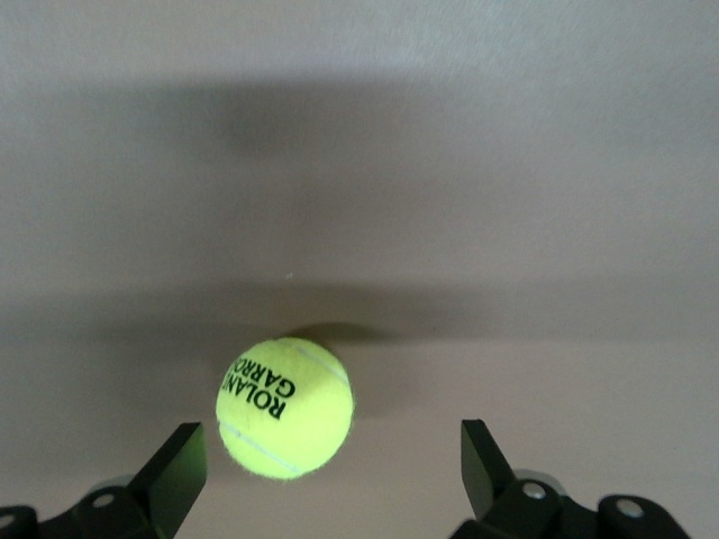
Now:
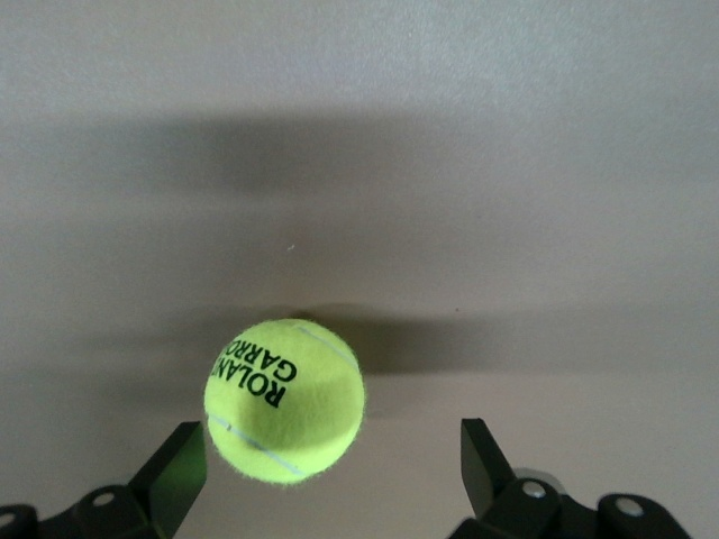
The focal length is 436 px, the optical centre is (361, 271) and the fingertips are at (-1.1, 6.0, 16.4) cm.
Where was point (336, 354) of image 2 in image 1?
[328, 371]
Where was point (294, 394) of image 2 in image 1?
[293, 407]
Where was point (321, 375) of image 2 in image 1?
[316, 391]
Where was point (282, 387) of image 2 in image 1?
[283, 403]
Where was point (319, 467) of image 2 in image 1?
[314, 466]
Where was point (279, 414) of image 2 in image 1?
[280, 425]
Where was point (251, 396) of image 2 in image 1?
[256, 409]
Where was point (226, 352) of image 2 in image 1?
[234, 368]
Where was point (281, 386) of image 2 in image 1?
[282, 402]
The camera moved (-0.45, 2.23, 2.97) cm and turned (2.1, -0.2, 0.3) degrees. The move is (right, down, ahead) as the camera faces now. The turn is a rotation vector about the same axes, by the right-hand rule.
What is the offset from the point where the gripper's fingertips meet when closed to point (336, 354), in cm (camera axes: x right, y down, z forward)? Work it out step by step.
In image 1: (328, 371)
Lens distortion: small
Without the rotation = (328, 371) rotated by (-2.1, 0.2, -0.3) degrees = (330, 388)
Parallax in y = 388 − 354 = 34 px
Pixels from centre = 388 − 271 = 117 px
Depth = (focal length × move down − pixels from centre × move ahead) / parallax = (436 × 2.23 − 117 × 2.97) / 34 = (972.28 − 347.49) / 34 = 624.79 / 34 = 18.4 cm
Right of the camera = (x − centre x) × depth / focal length = (336 − 361) × 18.4 / 436 = -1.1 cm
Down from the camera = (y − centre y) × depth / focal length = (354 − 271) × 18.4 / 436 = 3.5 cm
From the fingertips = (right, down, depth) − fingertips = (-1.1, 3.5, 18.4) − (-1.1, 6.0, 16.4) = (0.0, -2.5, 2.0) cm
Between the fingers? no
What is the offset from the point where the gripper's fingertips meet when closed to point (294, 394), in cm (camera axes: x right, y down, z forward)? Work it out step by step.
In image 1: (293, 407)
Lens distortion: small
Without the rotation = (293, 407) rotated by (-2.1, 0.2, -0.3) degrees = (294, 425)
Parallax in y = 425 − 394 = 31 px
Pixels from centre = 425 − 271 = 154 px
Depth = (focal length × move down − pixels from centre × move ahead) / parallax = (436 × 2.23 − 154 × 2.97) / 31 = (972.28 − 457.38) / 31 = 514.9 / 31 = 16.6 cm
Right of the camera = (x − centre x) × depth / focal length = (294 − 361) × 16.6 / 436 = -2.6 cm
Down from the camera = (y − centre y) × depth / focal length = (394 − 271) × 16.6 / 436 = 4.7 cm
From the fingertips = (right, down, depth) − fingertips = (-2.6, 4.7, 16.6) − (-1.1, 6.0, 16.4) = (-1.5, -1.3, 0.2) cm
Between the fingers? maybe
